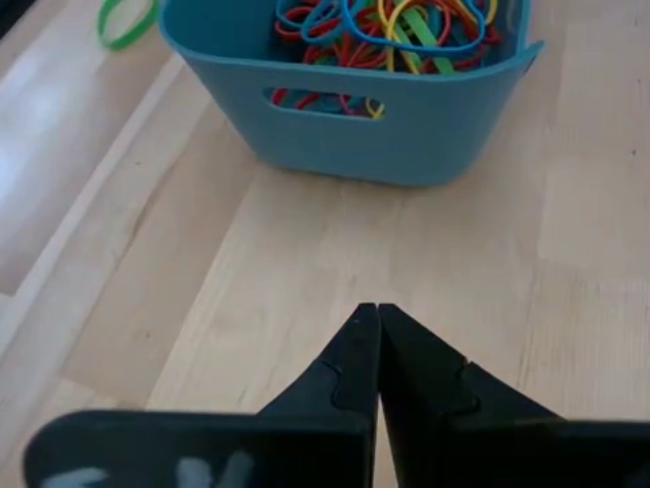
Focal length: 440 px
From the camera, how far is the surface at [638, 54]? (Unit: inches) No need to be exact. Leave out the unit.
9
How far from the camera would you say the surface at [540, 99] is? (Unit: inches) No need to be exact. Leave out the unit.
9
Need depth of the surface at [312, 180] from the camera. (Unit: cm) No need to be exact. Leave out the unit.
22
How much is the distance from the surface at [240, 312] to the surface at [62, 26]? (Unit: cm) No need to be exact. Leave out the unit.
27
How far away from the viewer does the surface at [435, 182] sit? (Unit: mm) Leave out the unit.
202
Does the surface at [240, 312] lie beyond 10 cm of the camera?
yep
